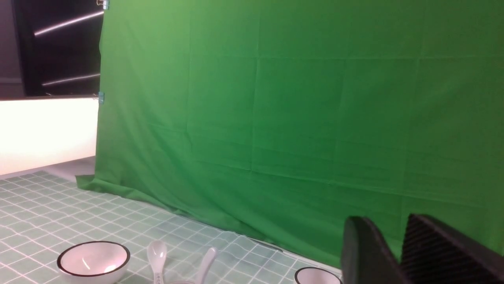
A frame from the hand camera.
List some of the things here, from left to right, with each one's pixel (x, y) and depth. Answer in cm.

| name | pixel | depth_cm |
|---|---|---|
| white bowl | [102, 262] | 63.8 |
| white spoon | [157, 249] | 71.8 |
| green cloth backdrop | [279, 122] | 79.3 |

